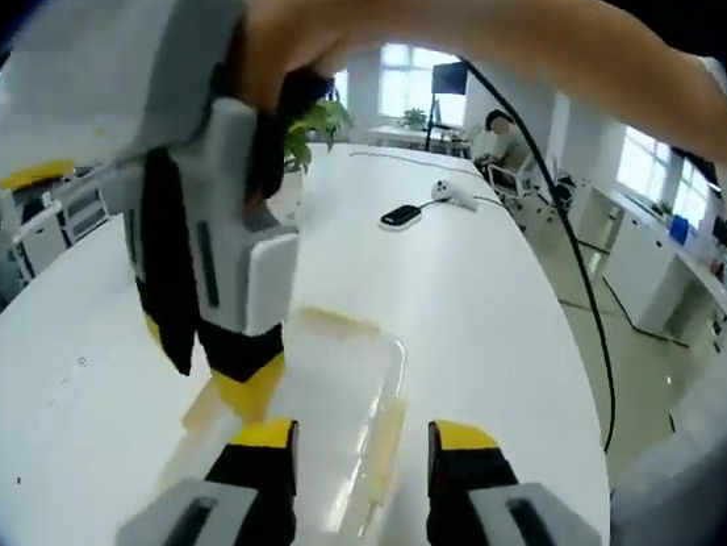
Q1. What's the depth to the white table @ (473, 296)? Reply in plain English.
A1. Maybe 35 centimetres.

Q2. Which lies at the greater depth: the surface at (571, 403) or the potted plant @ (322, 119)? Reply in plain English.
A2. That's the potted plant @ (322, 119).

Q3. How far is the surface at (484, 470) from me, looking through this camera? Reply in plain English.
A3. It's 7 centimetres away.

